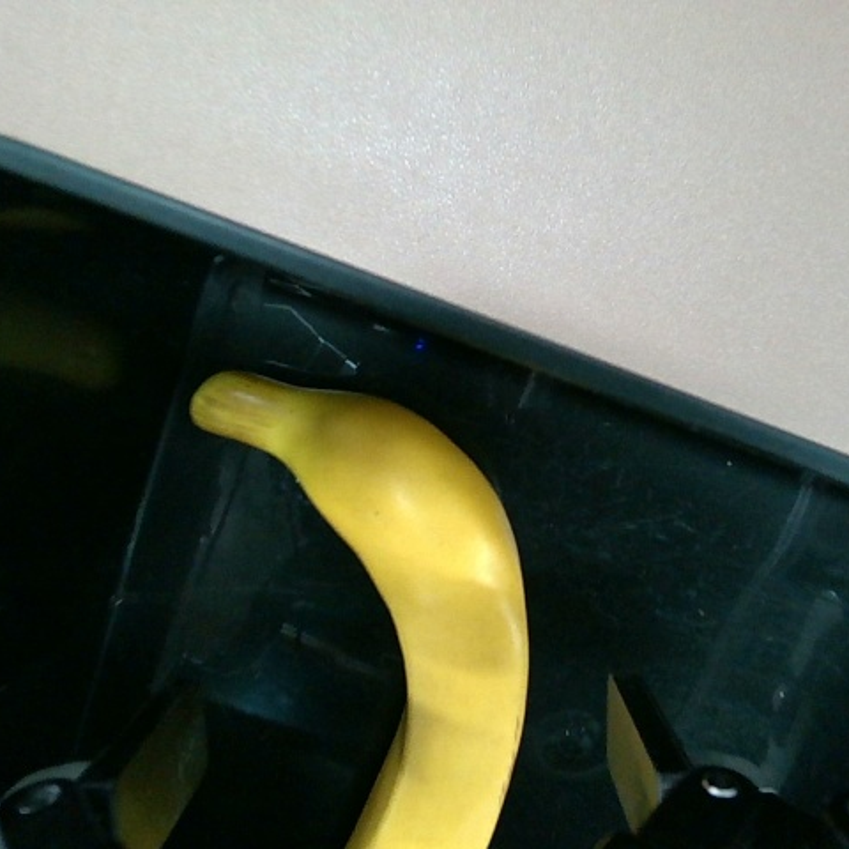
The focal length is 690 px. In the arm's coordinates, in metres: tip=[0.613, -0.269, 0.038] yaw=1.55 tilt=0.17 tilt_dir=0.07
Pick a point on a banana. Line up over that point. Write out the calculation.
Banana: pixel (428, 549)
Spot straight below the gripper: (410, 684)
Offset right in the image ≈ 0.005 m
Offset up in the image ≈ 0.038 m
Image right, in the arm's axes = (cos(yaw), sin(yaw)) = (cos(1.55), sin(1.55)) = (0.021, 1.000)
Image up, in the arm's axes = (-sin(yaw), cos(yaw)) = (-1.000, 0.021)
Move = offset right · image right + offset up · image up = 0.005 · (0.021, 1.000) + 0.038 · (-1.000, 0.021) = (-0.038, 0.006) m
Target = tip + move = (0.613, -0.269) + (-0.038, 0.006) = (0.575, -0.263) m
Distance to move = √((-0.038)² + 0.006²) = 0.038 m
Already lined up (within 0.02 m)? 0.038 ≥ 0.02, so no
